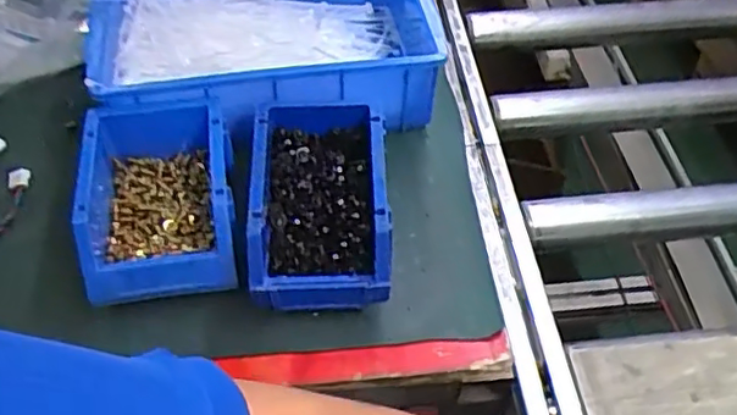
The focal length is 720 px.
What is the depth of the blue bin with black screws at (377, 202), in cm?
55.3
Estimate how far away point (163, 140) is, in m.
0.514
